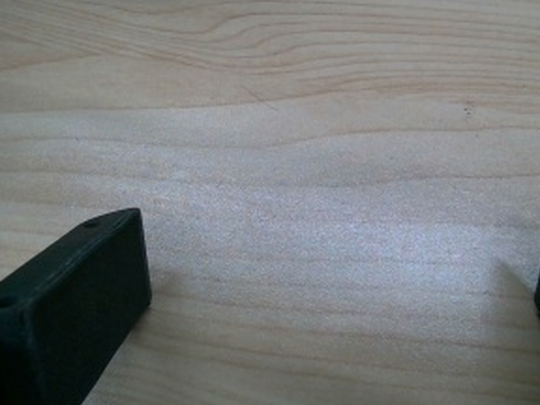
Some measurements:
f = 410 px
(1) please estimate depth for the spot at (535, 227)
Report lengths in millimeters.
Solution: 98mm
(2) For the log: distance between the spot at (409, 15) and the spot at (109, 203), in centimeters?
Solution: 11.2cm
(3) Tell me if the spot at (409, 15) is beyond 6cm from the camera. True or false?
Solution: True
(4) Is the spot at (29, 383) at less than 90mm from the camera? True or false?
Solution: True
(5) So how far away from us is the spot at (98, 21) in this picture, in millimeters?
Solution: 142mm
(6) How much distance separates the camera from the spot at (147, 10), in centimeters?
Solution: 14.4cm
